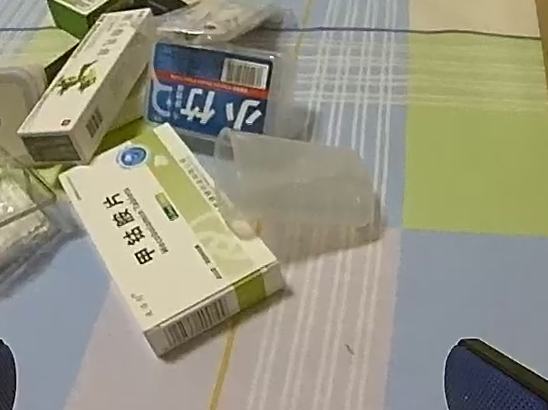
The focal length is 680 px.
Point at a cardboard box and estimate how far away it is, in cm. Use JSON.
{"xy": [148, 206], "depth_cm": 34.1}
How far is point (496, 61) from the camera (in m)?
0.414
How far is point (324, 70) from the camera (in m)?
0.431
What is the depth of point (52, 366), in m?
0.315
